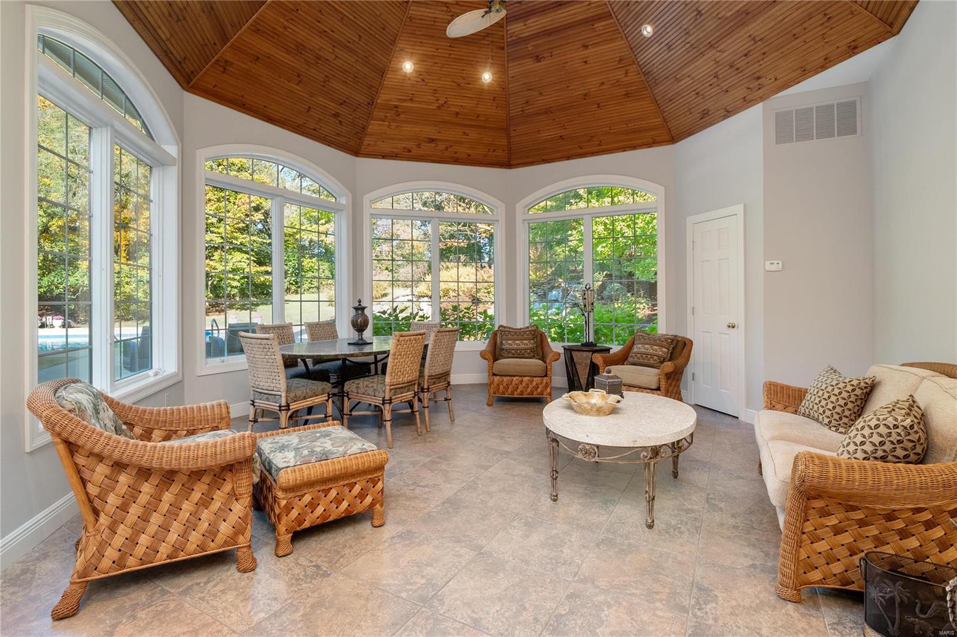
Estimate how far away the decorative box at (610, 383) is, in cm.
304.1
